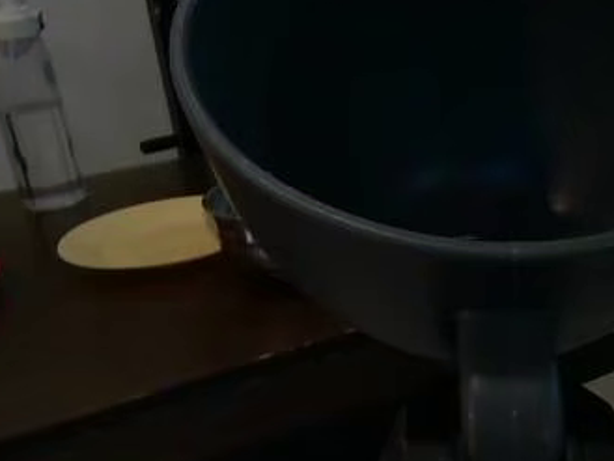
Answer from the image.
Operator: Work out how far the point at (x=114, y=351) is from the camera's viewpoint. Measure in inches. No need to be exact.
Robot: 22in.
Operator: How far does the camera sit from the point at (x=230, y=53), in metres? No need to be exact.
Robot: 0.12m.
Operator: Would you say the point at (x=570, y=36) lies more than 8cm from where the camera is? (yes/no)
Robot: Yes.
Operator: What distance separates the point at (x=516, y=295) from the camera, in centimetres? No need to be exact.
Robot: 9cm.
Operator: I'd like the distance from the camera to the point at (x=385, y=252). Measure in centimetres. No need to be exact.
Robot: 9cm.
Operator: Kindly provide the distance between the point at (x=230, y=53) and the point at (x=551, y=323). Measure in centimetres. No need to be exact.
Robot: 7cm.
